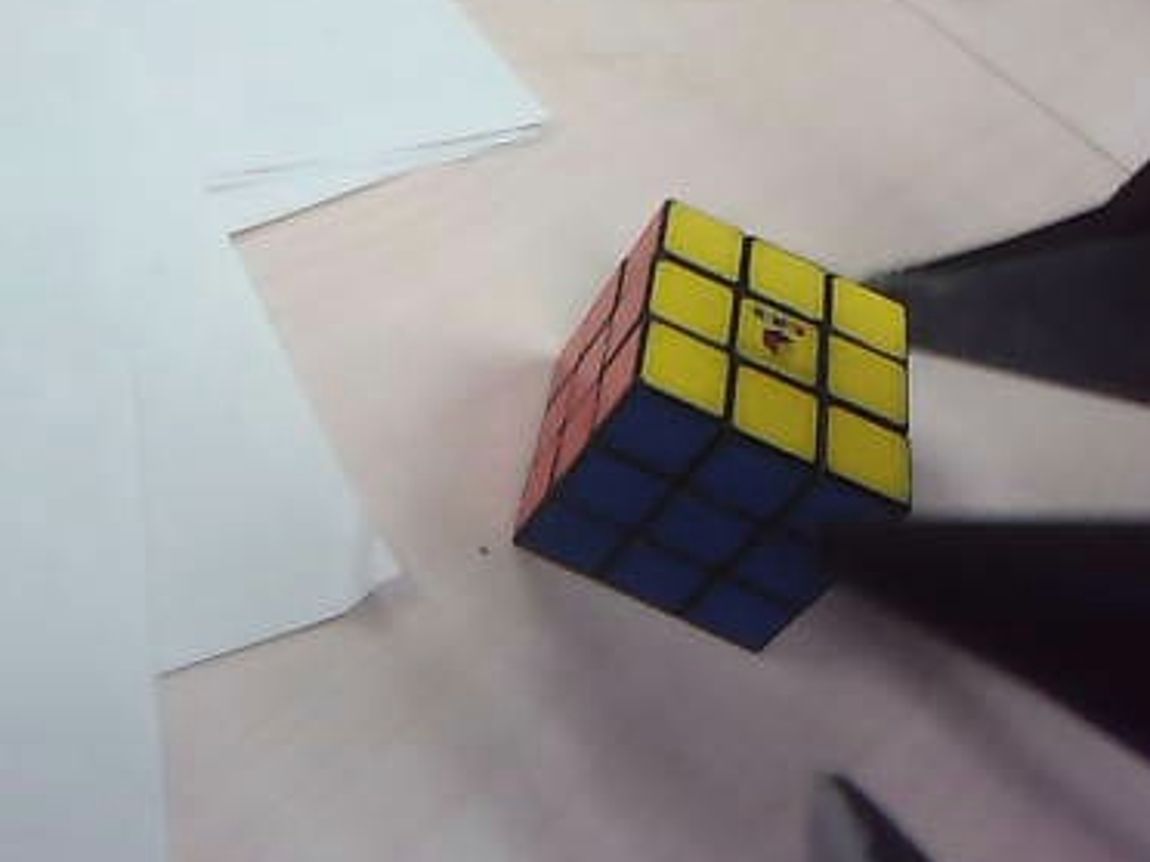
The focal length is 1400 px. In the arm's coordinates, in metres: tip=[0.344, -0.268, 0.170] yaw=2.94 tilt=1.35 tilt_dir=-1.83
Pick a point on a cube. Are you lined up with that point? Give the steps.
Cube: at (724, 412)
Where the gripper would land if lowered straight down: below the image
Gap right in the image ≈ 0.088 m
Gap up in the image ≈ 0.121 m
Image right, in the arm's axes = (cos(yaw), sin(yaw)) = (cos(2.94), sin(2.94)) = (-0.980, 0.200)
Image up, in the arm's axes = (-sin(yaw), cos(yaw)) = (-0.200, -0.980)
Move = gap right × image right + gap up × image up = 0.088 × (-0.980, 0.200) + 0.121 × (-0.200, -0.980) = (-0.110, -0.101) m
Goal = tip + move = (0.344, -0.268) + (-0.110, -0.101) = (0.234, -0.369) m
Length of the move = √((-0.110)² + (-0.101)²) = 0.149 m
Lined up (within 0.02 m)? 0.149 ≥ 0.02, so no
